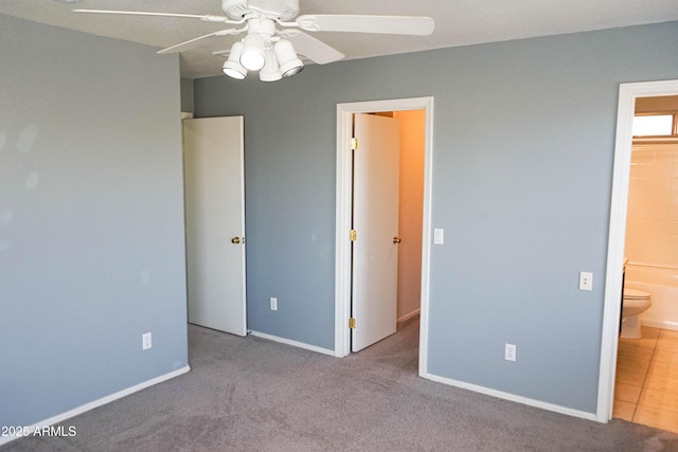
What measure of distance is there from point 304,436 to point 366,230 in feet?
5.87

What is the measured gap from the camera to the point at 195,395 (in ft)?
11.3

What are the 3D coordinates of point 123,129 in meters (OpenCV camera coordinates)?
(-1.38, -0.62, 3.30)

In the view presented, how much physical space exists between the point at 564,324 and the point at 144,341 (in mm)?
2763

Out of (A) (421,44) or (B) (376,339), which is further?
(B) (376,339)

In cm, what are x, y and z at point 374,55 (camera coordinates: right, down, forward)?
(25, -122, 368)

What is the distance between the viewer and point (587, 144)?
301 centimetres

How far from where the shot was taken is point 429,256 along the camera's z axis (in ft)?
11.9

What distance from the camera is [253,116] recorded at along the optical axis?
4391 millimetres

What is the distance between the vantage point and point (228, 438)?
2.90 metres

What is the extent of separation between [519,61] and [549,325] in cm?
165

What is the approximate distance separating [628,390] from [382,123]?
2.70 m

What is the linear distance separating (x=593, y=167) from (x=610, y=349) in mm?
1088

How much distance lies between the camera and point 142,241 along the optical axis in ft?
11.3

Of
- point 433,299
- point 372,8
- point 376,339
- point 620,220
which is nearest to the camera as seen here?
point 372,8

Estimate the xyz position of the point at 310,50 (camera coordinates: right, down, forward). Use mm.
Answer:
(-124, -774, 2266)

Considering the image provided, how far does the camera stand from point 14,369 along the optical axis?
286 cm

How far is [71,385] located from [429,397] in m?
2.27

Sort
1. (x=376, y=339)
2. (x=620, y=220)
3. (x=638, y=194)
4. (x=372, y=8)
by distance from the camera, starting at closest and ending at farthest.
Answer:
(x=372, y=8) < (x=620, y=220) < (x=376, y=339) < (x=638, y=194)

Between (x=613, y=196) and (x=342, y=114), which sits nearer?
(x=613, y=196)

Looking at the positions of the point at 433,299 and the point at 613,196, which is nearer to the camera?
the point at 613,196

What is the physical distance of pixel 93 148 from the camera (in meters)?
3.15

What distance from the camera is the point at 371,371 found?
3.89m
